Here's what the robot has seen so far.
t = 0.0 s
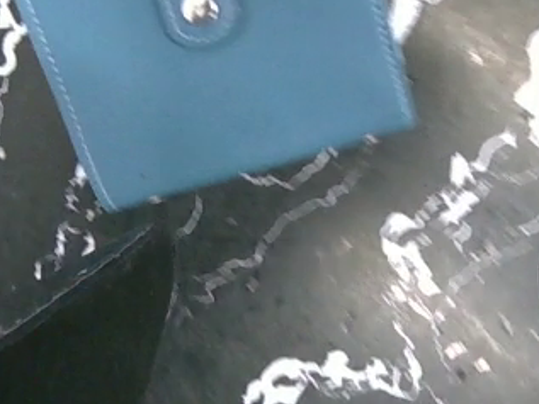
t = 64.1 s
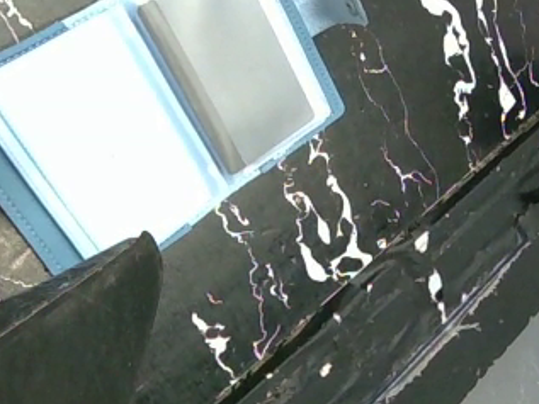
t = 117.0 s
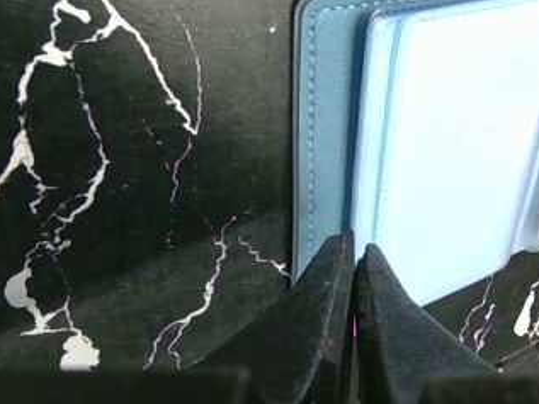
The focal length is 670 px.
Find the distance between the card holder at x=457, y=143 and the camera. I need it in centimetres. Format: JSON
{"value_cm": 17}
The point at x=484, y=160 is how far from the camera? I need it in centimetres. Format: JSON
{"value_cm": 18}
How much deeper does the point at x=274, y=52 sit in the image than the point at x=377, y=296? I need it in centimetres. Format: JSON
{"value_cm": 3}
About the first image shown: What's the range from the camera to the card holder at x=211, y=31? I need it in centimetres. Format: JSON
{"value_cm": 20}
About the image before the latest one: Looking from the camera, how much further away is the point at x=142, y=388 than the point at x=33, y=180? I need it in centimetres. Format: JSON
{"value_cm": 4}
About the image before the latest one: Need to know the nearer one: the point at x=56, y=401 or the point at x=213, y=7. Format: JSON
{"value": "point at x=56, y=401"}
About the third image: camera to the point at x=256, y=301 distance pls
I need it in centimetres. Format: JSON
{"value_cm": 18}
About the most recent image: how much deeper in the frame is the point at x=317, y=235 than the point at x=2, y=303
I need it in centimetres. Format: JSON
{"value_cm": 3}
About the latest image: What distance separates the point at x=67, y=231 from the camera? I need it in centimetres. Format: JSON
{"value_cm": 14}
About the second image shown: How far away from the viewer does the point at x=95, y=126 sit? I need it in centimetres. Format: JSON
{"value_cm": 28}
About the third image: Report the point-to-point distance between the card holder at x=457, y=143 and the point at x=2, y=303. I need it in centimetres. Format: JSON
{"value_cm": 11}
